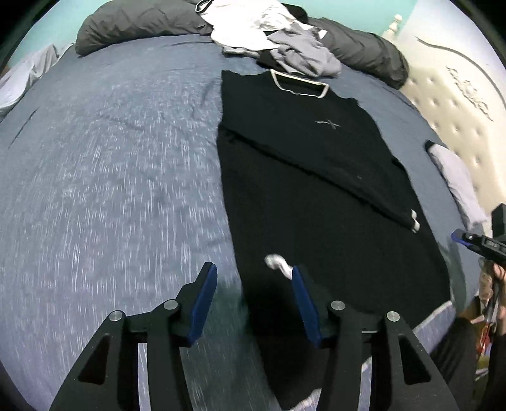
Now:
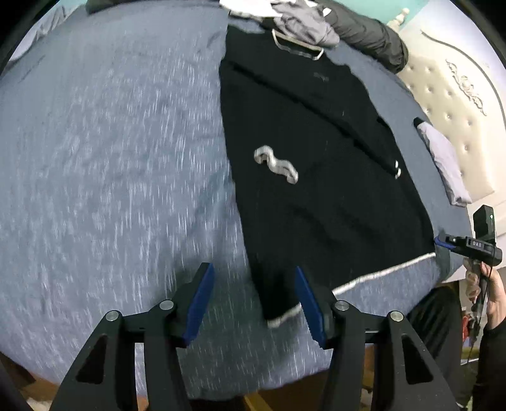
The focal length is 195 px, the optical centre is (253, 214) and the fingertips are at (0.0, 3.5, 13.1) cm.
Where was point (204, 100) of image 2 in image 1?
[204, 190]
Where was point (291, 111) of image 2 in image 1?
[303, 189]
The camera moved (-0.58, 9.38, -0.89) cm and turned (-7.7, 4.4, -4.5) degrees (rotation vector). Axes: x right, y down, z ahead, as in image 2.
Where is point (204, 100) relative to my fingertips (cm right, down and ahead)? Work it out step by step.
In image 1: (204, 190)
Lens distortion: too large to triangulate
Depth ~ 23.2 cm
Right of the camera ~ -6.9 cm
Down from the camera ~ -15.9 cm
Offset = (right, down, depth) - fingertips = (-6.9, -15.9, 23.2) - (0.0, 3.5, 13.1) = (-6.9, -19.4, 10.1) cm
Is that point where the fingertips would close? no
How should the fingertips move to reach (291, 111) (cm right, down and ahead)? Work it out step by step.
In image 1: (303, 189)
Lens distortion: too large to triangulate
Depth ~ 26.3 cm
Right of the camera ~ 5.7 cm
Down from the camera ~ -15.7 cm
Offset = (right, down, depth) - fingertips = (5.7, -15.7, 26.3) - (0.0, 3.5, 13.1) = (5.7, -19.2, 13.2) cm
Is that point where the fingertips would close? no
